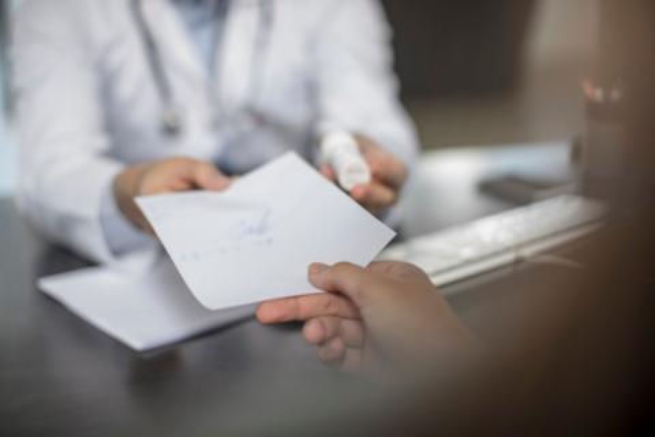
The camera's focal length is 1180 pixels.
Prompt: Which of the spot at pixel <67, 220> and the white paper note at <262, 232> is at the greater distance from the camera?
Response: the spot at pixel <67, 220>

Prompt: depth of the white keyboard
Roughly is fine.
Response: ~1.09 metres

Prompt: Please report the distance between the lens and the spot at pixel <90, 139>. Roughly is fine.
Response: ~1.31 metres

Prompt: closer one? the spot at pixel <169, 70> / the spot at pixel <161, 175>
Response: the spot at pixel <161, 175>

